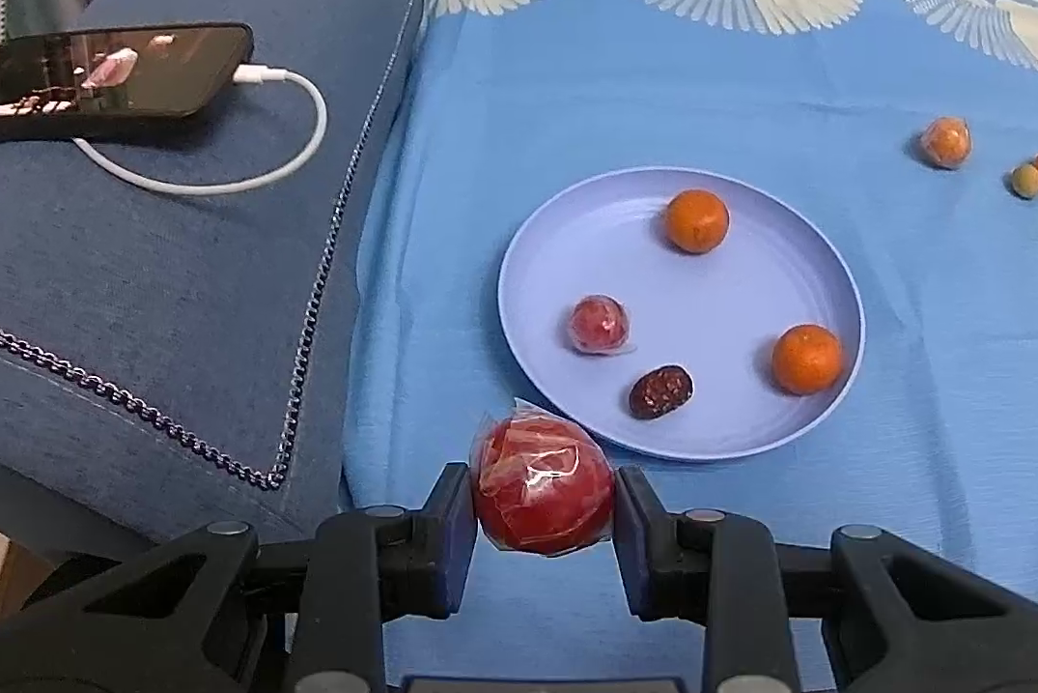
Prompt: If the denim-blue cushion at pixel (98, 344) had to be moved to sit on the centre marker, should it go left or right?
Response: right

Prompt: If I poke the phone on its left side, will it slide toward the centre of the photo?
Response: yes

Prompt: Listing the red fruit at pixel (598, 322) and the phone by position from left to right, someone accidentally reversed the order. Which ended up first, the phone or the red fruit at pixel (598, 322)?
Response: the red fruit

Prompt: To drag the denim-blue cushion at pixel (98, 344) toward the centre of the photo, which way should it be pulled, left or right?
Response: right

